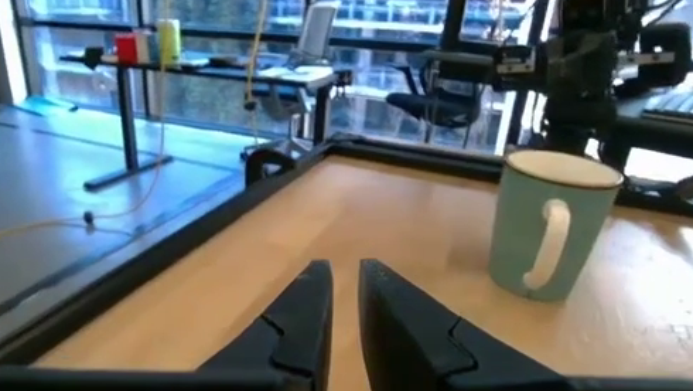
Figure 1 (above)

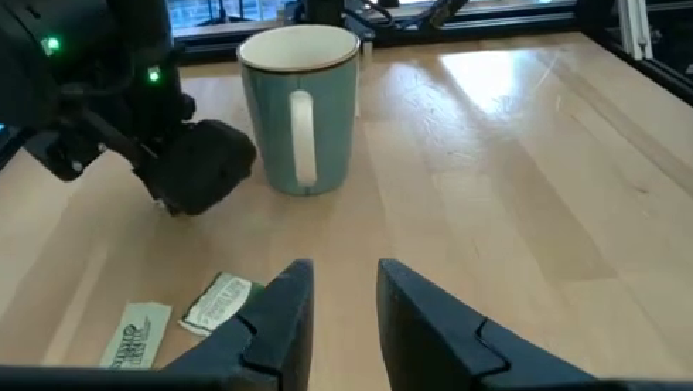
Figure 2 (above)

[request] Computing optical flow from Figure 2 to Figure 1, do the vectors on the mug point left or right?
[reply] right
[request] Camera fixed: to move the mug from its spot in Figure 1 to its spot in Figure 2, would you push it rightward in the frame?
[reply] no
